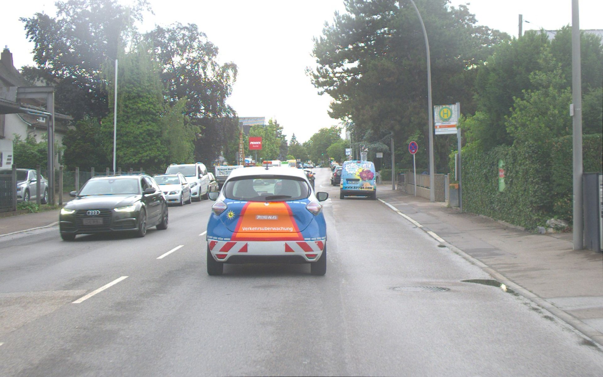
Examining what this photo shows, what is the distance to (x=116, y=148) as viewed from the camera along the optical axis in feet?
211

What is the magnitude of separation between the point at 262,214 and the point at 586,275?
4.56m

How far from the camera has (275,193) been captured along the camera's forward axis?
1442 cm

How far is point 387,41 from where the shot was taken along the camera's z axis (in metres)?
55.8

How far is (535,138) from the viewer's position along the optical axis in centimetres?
2360

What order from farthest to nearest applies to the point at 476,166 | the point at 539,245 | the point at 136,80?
the point at 136,80 > the point at 476,166 > the point at 539,245

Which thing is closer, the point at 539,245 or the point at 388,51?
the point at 539,245

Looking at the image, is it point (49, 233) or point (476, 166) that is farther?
point (476, 166)

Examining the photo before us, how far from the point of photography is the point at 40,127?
71221mm

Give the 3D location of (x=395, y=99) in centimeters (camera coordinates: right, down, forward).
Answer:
(480, -424, 5403)

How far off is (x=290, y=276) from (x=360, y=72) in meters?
41.3

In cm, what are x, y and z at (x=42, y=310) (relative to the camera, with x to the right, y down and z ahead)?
(-275, 134, 1152)

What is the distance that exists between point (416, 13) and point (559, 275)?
3779cm

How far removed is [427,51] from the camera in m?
52.8

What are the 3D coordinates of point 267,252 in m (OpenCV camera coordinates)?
(-0.42, 0.89, 14.35)

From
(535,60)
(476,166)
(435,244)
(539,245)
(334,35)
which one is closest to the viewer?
(539,245)

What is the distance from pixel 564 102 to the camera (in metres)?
23.1

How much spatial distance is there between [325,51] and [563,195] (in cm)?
3255

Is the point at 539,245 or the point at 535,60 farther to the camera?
the point at 535,60

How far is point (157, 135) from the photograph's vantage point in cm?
6236

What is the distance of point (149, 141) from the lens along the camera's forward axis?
62.1m

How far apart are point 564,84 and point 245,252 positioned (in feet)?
38.1

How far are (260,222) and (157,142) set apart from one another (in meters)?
48.7
